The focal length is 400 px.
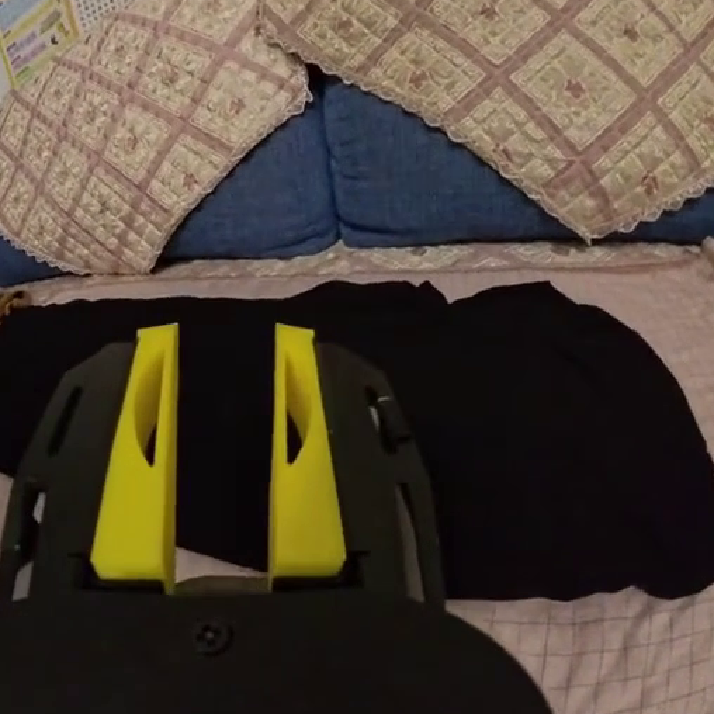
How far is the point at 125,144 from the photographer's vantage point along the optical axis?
649 mm

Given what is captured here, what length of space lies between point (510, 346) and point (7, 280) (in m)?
1.27

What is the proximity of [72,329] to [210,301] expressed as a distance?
259mm

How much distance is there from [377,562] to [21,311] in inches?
36.83

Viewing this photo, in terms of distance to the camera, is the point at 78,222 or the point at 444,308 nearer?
the point at 444,308

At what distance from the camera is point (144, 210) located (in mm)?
675

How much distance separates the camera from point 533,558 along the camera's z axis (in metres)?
0.25

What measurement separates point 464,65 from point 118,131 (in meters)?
0.69

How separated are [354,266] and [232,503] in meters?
0.46

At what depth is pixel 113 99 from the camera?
2.072 ft

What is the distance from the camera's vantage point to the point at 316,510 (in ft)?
0.23

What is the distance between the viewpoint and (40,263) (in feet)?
2.59

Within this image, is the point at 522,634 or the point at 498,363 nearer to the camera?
the point at 522,634

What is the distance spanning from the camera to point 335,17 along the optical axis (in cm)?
54.9

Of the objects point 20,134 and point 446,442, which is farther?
point 20,134

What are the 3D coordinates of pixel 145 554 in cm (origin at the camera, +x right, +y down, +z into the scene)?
(-3.3, 3.4, 5.5)

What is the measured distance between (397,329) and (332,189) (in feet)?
1.19

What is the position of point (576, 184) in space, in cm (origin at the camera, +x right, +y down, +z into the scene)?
(34.2, -23.9, 53.0)

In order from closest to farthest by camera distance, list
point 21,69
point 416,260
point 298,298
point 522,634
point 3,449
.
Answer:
point 522,634, point 3,449, point 298,298, point 416,260, point 21,69

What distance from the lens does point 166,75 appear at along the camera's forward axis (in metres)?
0.60

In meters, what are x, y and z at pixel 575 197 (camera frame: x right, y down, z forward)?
(0.341, -0.224, 0.540)

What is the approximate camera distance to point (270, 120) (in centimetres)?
62.3

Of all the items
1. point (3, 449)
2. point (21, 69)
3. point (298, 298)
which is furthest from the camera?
point (21, 69)
